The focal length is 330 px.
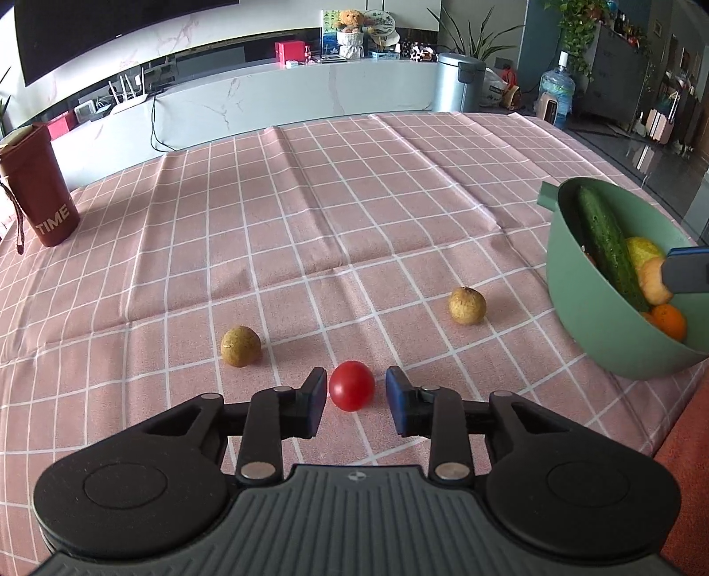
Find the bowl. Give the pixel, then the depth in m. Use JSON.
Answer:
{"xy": [590, 310], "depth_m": 0.174}

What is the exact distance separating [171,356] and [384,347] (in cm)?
15.0

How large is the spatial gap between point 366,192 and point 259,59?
5.520 feet

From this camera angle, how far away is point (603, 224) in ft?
0.701

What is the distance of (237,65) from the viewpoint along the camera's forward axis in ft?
4.513

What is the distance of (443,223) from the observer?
11.95 inches

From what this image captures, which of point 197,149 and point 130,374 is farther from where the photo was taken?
point 197,149

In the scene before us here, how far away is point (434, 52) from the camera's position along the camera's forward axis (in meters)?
1.469

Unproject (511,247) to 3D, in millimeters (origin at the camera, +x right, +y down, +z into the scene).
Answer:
(146, -46, 286)

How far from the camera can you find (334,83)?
1.413 meters

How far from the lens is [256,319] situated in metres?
0.229

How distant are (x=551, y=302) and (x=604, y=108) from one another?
3.190 m

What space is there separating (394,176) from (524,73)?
2544mm

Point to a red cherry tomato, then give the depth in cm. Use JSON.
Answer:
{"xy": [351, 384], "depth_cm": 17.6}

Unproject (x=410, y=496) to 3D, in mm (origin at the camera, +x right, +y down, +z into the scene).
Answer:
(10, 36, 51)

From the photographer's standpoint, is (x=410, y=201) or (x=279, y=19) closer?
(x=410, y=201)

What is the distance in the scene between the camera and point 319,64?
131.2 cm

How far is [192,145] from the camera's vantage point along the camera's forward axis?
136.0 cm

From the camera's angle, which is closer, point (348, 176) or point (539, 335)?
point (539, 335)
